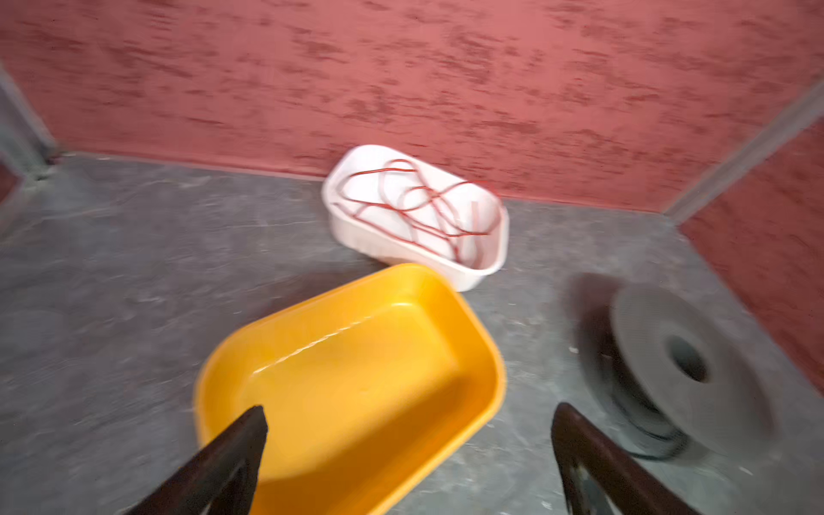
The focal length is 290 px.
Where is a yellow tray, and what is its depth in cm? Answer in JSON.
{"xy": [373, 374], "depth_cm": 30.8}
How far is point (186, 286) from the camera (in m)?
0.317
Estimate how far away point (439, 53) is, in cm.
37.4
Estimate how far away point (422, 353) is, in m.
0.336
